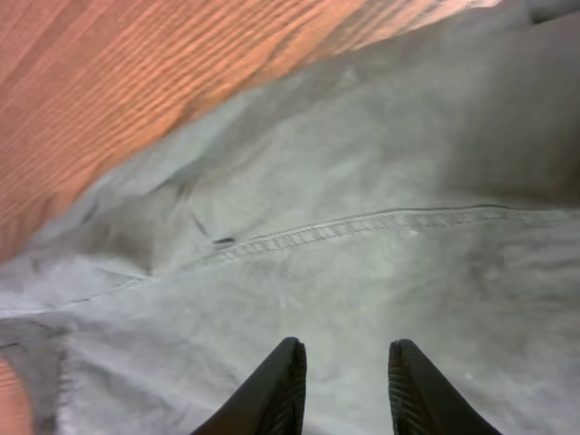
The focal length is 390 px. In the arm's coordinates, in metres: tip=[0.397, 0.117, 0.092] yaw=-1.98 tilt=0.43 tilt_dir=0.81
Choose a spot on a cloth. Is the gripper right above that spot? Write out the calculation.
Cloth: at (419, 195)
Spot straight below the gripper: (431, 235)
Error right in the image ≈ -0.006 m
Error up in the image ≈ 0.019 m
Image right, in the arm's axes = (cos(yaw), sin(yaw)) = (cos(-1.98), sin(-1.98)) = (-0.398, -0.917)
Image up, in the arm's axes = (-sin(yaw), cos(yaw)) = (0.917, -0.398)
Move = error right * image right + error up * image up = -0.006 * (-0.398, -0.917) + 0.019 * (0.917, -0.398) = (0.020, -0.002) m
Target = tip + move = (0.397, 0.117) + (0.020, -0.002) = (0.417, 0.115) m
Length of the move = sqrt(0.020^2 + (-0.002)^2) = 0.02010 m
Lined up (within 0.02 m)? 0.02010 >= 0.02, so no
